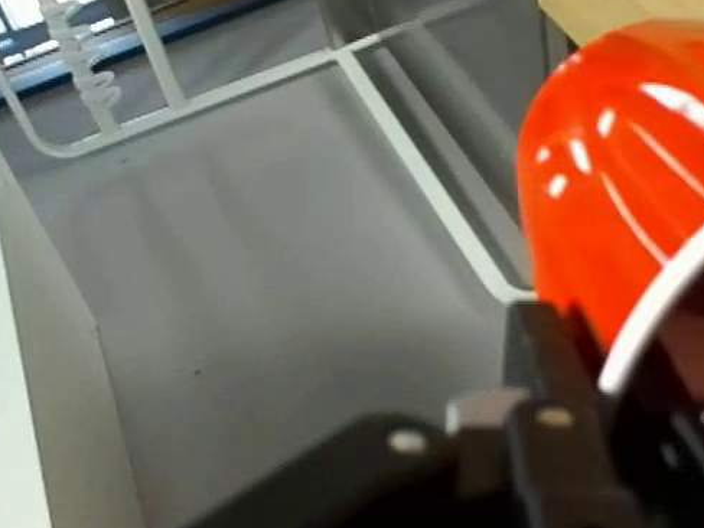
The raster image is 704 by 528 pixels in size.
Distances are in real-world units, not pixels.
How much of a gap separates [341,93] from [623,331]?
146.6cm

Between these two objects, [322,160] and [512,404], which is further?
[322,160]

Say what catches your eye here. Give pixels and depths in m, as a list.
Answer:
- cup (660,143): 0.159 m

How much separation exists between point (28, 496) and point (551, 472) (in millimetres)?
672

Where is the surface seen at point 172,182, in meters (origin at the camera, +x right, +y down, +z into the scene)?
(-0.260, -0.118, 1.536)

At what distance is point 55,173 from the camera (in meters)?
1.612

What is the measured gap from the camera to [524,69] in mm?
937

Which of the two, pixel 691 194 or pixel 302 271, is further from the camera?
pixel 302 271

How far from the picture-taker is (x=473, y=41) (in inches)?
41.45

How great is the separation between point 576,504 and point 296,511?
0.028 metres

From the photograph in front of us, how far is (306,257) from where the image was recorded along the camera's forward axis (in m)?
1.373

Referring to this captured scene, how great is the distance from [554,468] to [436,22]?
1.073 meters

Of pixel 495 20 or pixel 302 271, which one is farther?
pixel 302 271

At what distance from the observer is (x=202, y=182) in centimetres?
152.1

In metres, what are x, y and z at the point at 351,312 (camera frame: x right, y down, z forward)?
(-0.001, 0.059, 1.297)

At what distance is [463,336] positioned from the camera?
1235 mm

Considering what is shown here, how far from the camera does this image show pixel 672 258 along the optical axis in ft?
0.467

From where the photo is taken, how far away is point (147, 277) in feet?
4.641
